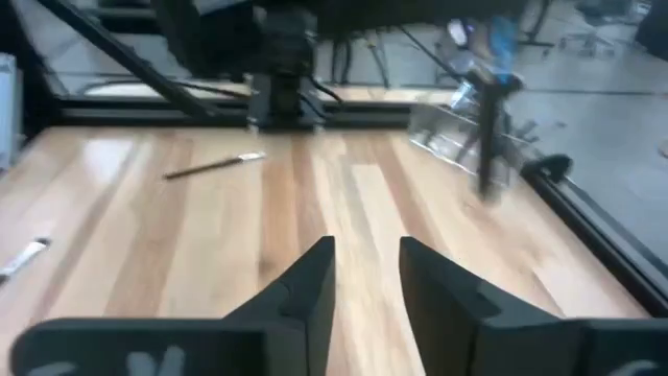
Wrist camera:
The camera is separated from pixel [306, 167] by 49 centimeters.
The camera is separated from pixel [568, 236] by 43 centimeters.
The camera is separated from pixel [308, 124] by 56 centimeters.
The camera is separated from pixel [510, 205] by 47 centimeters.
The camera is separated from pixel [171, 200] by 41 centimeters.
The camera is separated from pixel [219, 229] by 38 centimeters.
